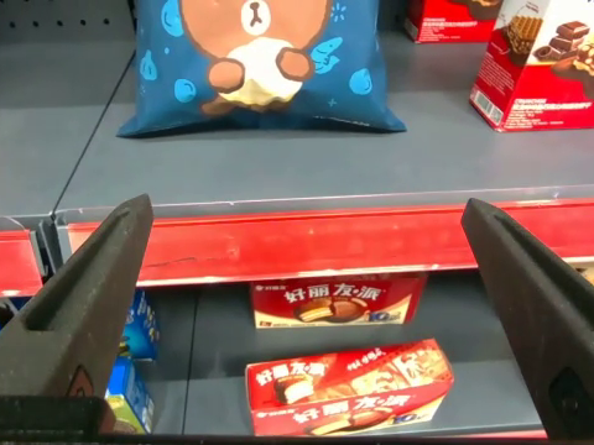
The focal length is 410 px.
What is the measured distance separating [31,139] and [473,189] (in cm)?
31.8

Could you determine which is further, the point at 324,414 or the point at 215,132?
the point at 324,414

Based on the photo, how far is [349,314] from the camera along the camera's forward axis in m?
0.666

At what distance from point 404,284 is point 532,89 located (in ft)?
1.282

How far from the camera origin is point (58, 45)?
1.454ft

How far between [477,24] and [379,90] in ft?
0.778

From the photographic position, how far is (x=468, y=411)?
591mm

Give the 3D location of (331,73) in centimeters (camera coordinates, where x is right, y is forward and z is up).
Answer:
(2.3, 27.7, 10.2)

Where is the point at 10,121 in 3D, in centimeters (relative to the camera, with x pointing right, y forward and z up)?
(-23.3, 31.8, 8.2)

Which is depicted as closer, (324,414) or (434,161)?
(434,161)

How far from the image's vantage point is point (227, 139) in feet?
0.992

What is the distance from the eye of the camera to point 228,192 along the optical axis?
0.251 meters

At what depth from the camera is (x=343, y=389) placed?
0.487m

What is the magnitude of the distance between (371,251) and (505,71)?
0.566ft

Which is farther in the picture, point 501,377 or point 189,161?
point 501,377

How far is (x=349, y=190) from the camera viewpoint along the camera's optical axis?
0.837ft

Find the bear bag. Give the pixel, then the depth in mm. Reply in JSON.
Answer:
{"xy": [258, 62], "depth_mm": 271}

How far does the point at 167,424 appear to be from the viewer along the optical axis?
0.561 metres
